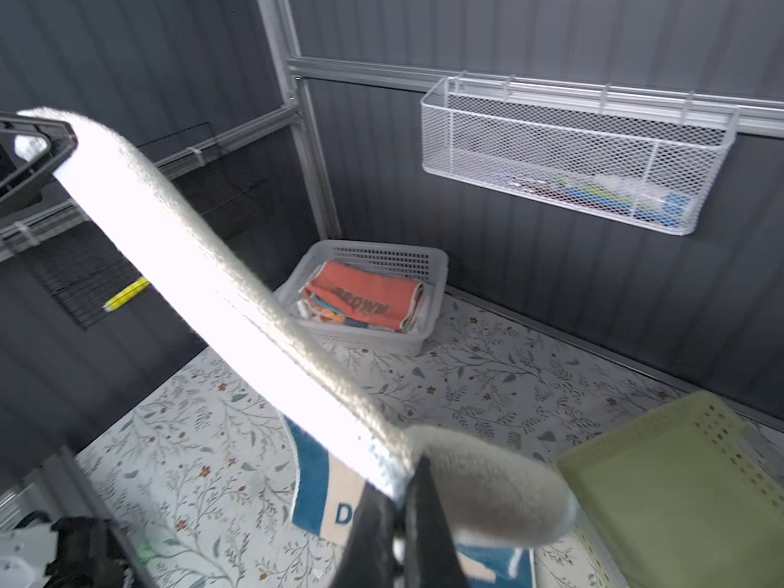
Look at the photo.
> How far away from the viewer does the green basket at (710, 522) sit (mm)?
512 millimeters
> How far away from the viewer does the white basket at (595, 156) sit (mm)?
475 millimeters
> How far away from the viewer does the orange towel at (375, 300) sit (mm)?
810 millimeters
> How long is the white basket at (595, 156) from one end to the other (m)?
0.384 meters
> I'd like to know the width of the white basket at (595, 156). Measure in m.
0.158 meters
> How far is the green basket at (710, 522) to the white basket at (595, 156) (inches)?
20.0 inches
